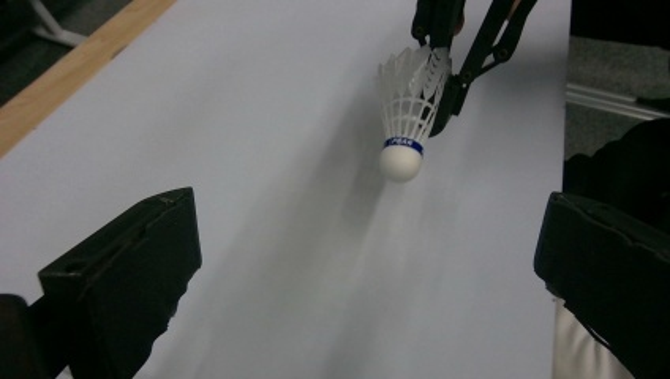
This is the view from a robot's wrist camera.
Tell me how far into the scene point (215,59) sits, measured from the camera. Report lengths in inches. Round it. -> I'd estimate 16in.
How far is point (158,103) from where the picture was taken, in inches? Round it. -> It's 14in away.
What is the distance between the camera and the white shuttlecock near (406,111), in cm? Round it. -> The camera is 21cm from the white shuttlecock near (406,111).
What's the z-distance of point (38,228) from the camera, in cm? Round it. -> It's about 29cm away.
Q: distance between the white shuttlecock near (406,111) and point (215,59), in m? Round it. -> My estimate is 0.28m.
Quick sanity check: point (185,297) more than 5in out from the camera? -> Yes
